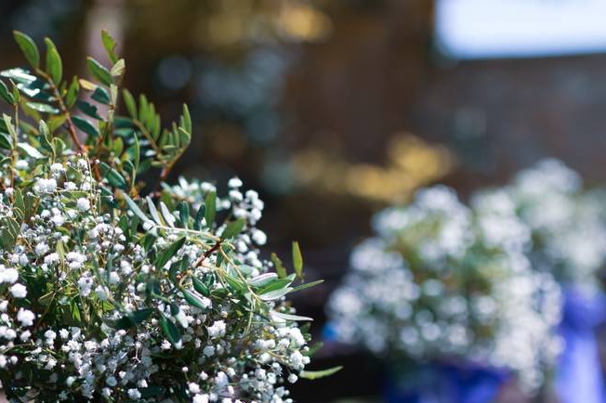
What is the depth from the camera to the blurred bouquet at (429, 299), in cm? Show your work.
Edges: (327, 302), (559, 300)
Real size across the line of sight ~ 16.9 cm
Apparent size = sqrt((559 - 327)**2 + (302 - 300)**2) = 232 px
Focal length ~ 2240 px
Distance from the camera = focal length * real size / apparent size = 2240 * 16.9 / 232 = 163.2 cm
